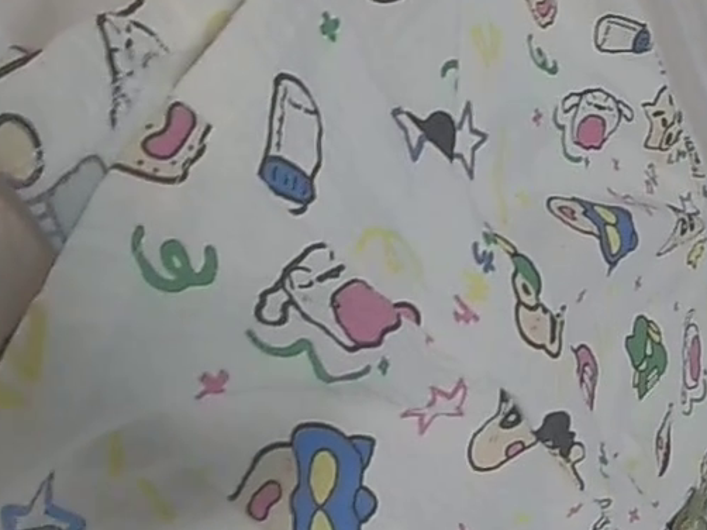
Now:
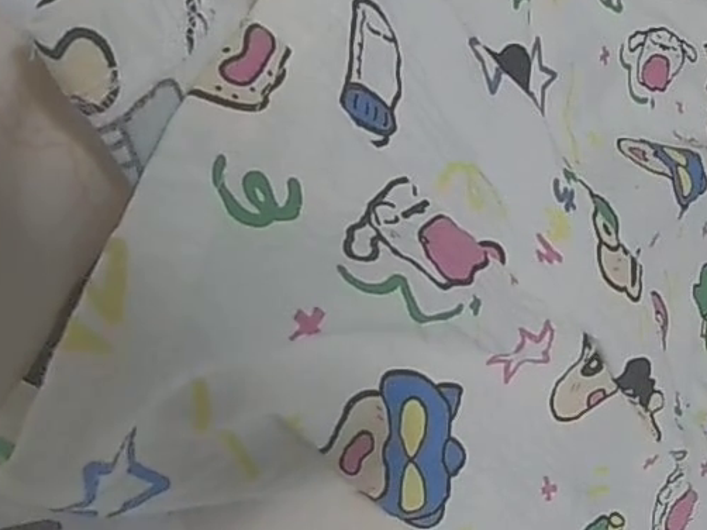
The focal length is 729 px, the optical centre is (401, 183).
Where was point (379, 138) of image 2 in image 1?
[297, 207]
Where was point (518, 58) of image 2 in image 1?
[444, 125]
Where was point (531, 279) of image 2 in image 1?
[447, 338]
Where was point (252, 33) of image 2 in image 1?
[175, 110]
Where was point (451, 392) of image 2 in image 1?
[363, 444]
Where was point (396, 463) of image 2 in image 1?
[304, 510]
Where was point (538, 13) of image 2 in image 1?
[468, 79]
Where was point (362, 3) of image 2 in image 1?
[284, 78]
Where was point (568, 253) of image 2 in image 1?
[485, 313]
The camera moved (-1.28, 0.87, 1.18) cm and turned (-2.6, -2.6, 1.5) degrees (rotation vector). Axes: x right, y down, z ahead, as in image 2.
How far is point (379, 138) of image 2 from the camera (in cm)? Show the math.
Same point in image 1: (297, 207)
Lens distortion: small
Without the rotation = (297, 207) rotated by (2.6, 2.6, -1.5) degrees = (331, 176)
Shift in x = 331 - 379 = -48 px
Pixels from centre = 331 - 401 = -70 px
Depth = (focal length * move right - pixels from centre * move ahead) / shift = (729 * (-1.28) - (-70) * 1.18) / (-48) = (-933.12 - (-82.6)) / (-48) = -850.52 / (-48) = 17.7 cm
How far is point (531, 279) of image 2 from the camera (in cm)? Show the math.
Same point in image 1: (447, 338)
Lens distortion: small
Without the rotation = (447, 338) rotated by (2.6, 2.6, -1.5) degrees = (483, 303)
Shift in x = 483 - 531 = -48 px
Pixels from centre = 483 - 401 = 82 px
Depth = (focal length * move right - pixels from centre * move ahead) / shift = (729 * (-1.28) - 82 * 1.18) / (-48) = (-933.12 - 96.76) / (-48) = -1029.88 / (-48) = 21.5 cm
